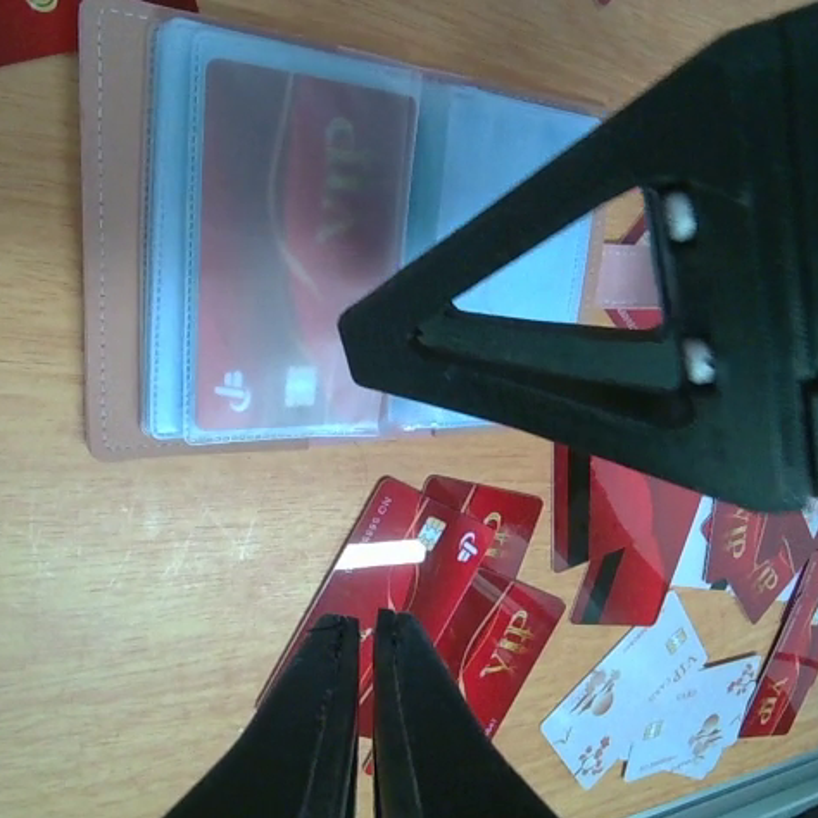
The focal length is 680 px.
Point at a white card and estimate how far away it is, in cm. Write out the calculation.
Location: (587, 729)
Endpoints: (565, 760), (692, 626)
Apparent size = sqrt((692 - 565)^2 + (760 - 626)^2) = 185 px
Physical size ≈ 8.5 cm
Depth = focal length * physical size / apparent size = 680 * 8.5 / 185 = 31.2 cm
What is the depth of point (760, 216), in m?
0.086
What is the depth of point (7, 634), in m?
0.171
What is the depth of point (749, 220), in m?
0.087
